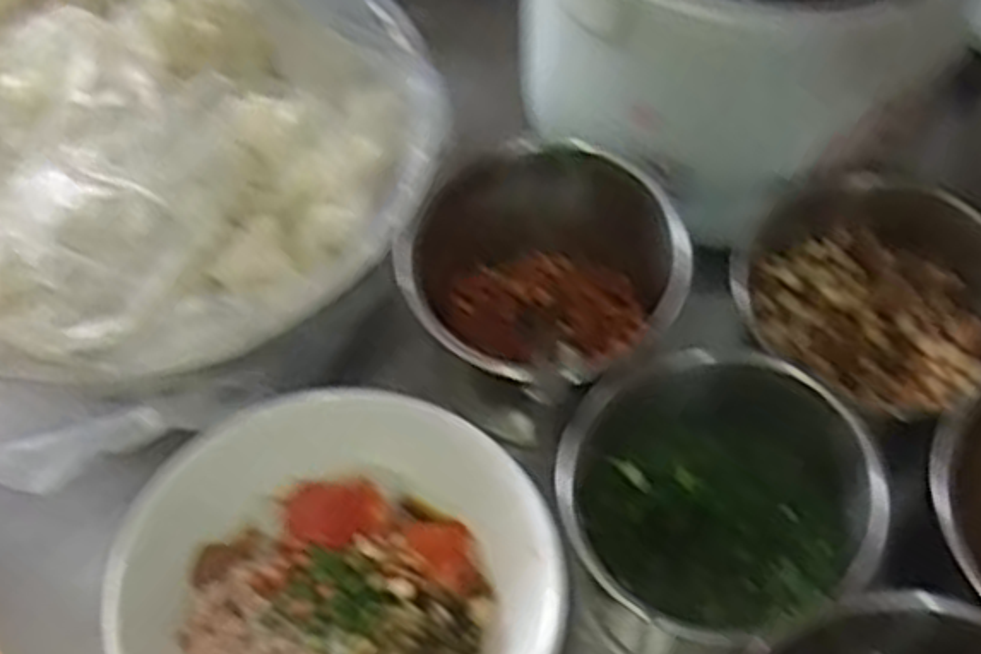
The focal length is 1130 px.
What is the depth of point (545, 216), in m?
0.52
